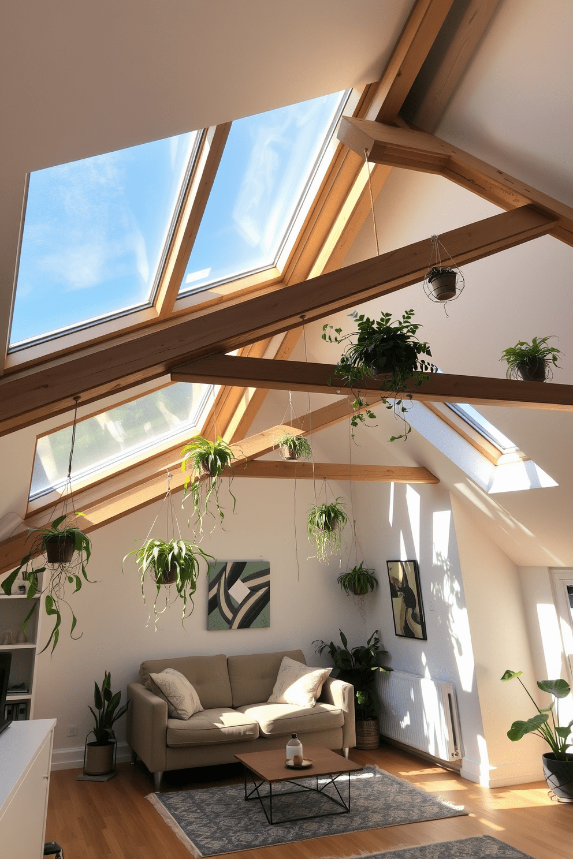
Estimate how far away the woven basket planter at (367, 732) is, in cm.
639.8
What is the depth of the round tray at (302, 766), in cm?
440.6
